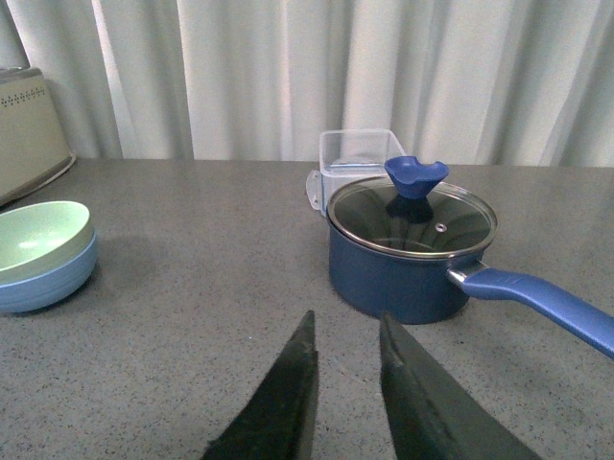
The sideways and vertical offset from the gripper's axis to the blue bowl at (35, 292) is 0.26 meters left and 0.16 meters down.
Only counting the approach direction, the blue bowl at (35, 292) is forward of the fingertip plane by 0.20 meters.
